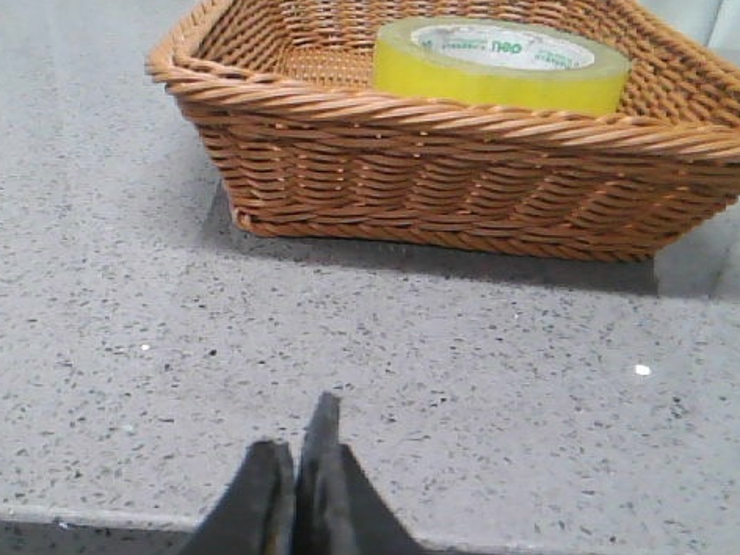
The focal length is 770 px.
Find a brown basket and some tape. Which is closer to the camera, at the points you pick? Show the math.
Brown basket: at (322, 154), depth ~ 26.9 cm
Tape: at (433, 71), depth ~ 31.1 cm
Depths: 26.9 < 31.1
Answer: brown basket
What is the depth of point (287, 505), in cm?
10.0
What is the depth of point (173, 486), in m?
0.191
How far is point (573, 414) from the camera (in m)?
0.228
